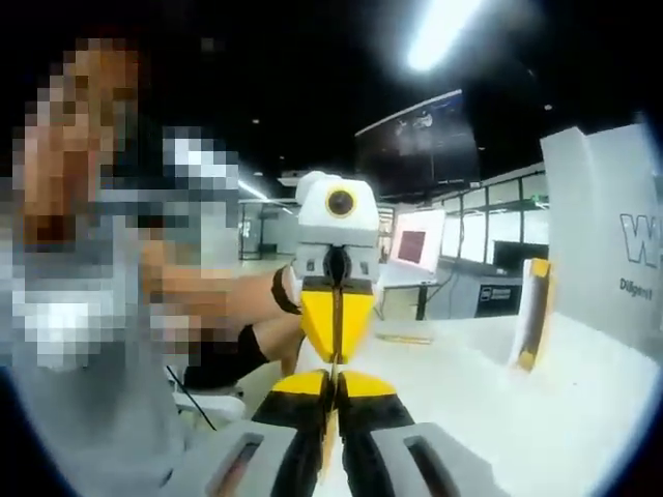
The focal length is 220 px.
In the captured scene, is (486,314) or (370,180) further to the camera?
(486,314)

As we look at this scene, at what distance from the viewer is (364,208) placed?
0.193 m

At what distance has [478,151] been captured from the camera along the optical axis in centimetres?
47.0

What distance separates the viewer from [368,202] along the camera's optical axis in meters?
0.192

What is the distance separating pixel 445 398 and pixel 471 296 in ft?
6.736

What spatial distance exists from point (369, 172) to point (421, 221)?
31.7 centimetres

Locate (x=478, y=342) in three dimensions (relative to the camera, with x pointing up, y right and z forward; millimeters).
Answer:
(-202, 388, 474)

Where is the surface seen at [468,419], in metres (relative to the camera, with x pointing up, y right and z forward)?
(-0.229, 0.202, 0.221)

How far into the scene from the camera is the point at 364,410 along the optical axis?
69mm

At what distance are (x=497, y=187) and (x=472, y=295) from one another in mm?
2615

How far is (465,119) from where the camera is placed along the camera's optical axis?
18.19 inches

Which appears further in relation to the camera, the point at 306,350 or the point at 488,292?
the point at 488,292

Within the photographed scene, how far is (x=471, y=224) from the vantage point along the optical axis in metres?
3.786

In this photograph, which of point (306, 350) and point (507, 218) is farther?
point (507, 218)

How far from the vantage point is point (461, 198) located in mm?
4016

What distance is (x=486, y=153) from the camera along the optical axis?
242.5 centimetres

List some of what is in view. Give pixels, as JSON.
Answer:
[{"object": "thin yellowish pouch", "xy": [329, 440]}]

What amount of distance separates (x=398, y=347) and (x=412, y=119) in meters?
0.758
